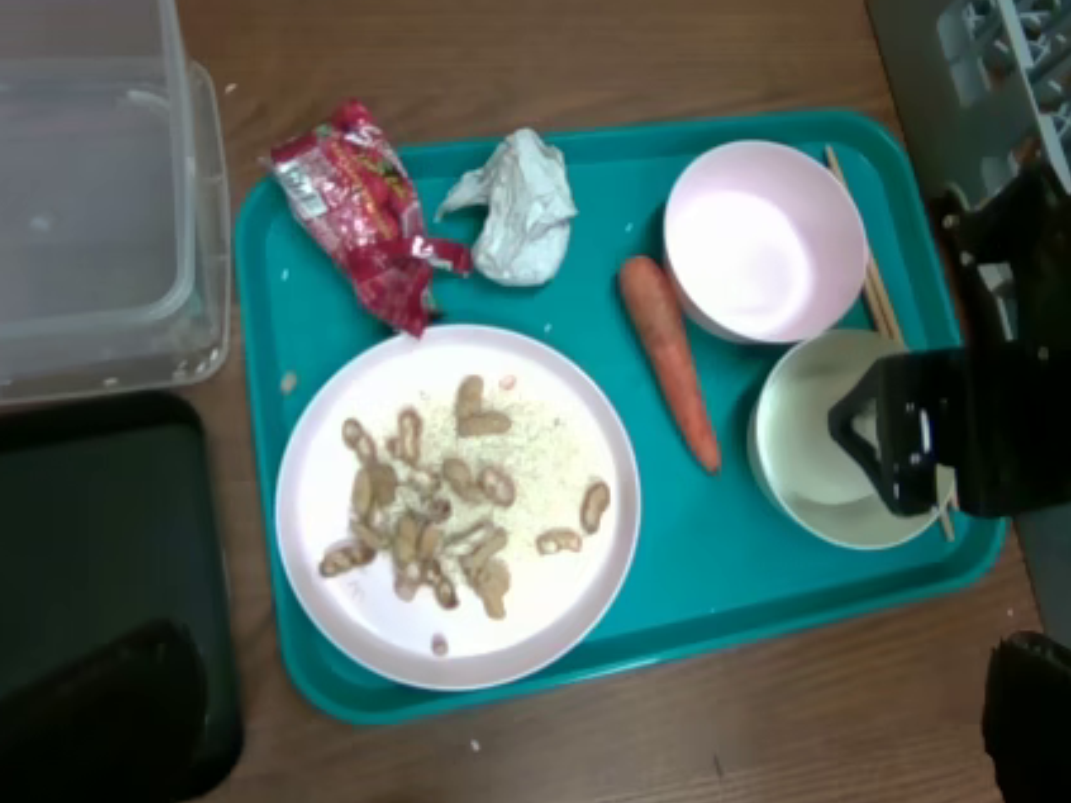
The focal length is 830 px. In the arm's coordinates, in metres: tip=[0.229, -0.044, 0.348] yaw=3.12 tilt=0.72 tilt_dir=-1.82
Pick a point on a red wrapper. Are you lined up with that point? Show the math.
Red wrapper: at (338, 170)
Where the gripper would land if lowered straight down: (465, 591)
Gap right in the image: about -0.079 m
Gap up in the image: about 0.217 m
Image right, in the arm's axes = (cos(yaw), sin(yaw)) = (cos(3.12), sin(3.12)) = (-1.000, 0.022)
Image up, in the arm's axes = (-sin(yaw), cos(yaw)) = (-0.022, -1.000)
Move = gap right * image right + gap up * image up = -0.079 * (-1.000, 0.022) + 0.217 * (-0.022, -1.000) = (0.074, -0.219) m
Target = tip + move = (0.229, -0.044) + (0.074, -0.219) = (0.303, -0.263) m
Distance to move = sqrt(0.074^2 + (-0.219)^2) = 0.231 m
Lined up (within 0.02 m)? 0.231 >= 0.02, so no
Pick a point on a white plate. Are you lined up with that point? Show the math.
White plate: at (378, 626)
Where the gripper would land if lowered straight down: (465, 591)
Gap right in the image: about -0.044 m
Gap up in the image: about -0.018 m
Image right, in the arm's axes = (cos(yaw), sin(yaw)) = (cos(3.12), sin(3.12)) = (-1.000, 0.022)
Image up, in the arm's axes = (-sin(yaw), cos(yaw)) = (-0.022, -1.000)
Move = gap right * image right + gap up * image up = -0.044 * (-1.000, 0.022) + (-0.018) * (-0.022, -1.000) = (0.044, 0.017) m
Target = tip + move = (0.229, -0.044) + (0.044, 0.017) = (0.273, -0.027) m
Distance to move = sqrt(0.044^2 + 0.017^2) = 0.047 m
Lined up (within 0.02 m)? 0.047 >= 0.02, so no
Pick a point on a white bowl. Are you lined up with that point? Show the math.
White bowl: at (760, 221)
Where the gripper would land if lowered straight down: (465, 591)
Gap right in the image: about 0.165 m
Gap up in the image: about 0.216 m
Image right, in the arm's axes = (cos(yaw), sin(yaw)) = (cos(3.12), sin(3.12)) = (-1.000, 0.022)
Image up, in the arm's axes = (-sin(yaw), cos(yaw)) = (-0.022, -1.000)
Move = gap right * image right + gap up * image up = 0.165 * (-1.000, 0.022) + 0.216 * (-0.022, -1.000) = (-0.170, -0.212) m
Target = tip + move = (0.229, -0.044) + (-0.170, -0.212) = (0.059, -0.256) m
Distance to move = sqrt((-0.170)^2 + (-0.212)^2) = 0.272 m
Lined up (within 0.02 m)? 0.272 >= 0.02, so no
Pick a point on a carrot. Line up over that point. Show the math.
Carrot: at (641, 282)
Where the gripper would land if lowered straight down: (465, 591)
Gap right in the image: about 0.089 m
Gap up in the image: about 0.168 m
Image right, in the arm's axes = (cos(yaw), sin(yaw)) = (cos(3.12), sin(3.12)) = (-1.000, 0.022)
Image up, in the arm's axes = (-sin(yaw), cos(yaw)) = (-0.022, -1.000)
Move = gap right * image right + gap up * image up = 0.089 * (-1.000, 0.022) + 0.168 * (-0.022, -1.000) = (-0.093, -0.166) m
Target = tip + move = (0.229, -0.044) + (-0.093, -0.166) = (0.136, -0.210) m
Distance to move = sqrt((-0.093)^2 + (-0.166)^2) = 0.190 m
Lined up before moving (within 0.02 m)? 0.190 >= 0.02, so no
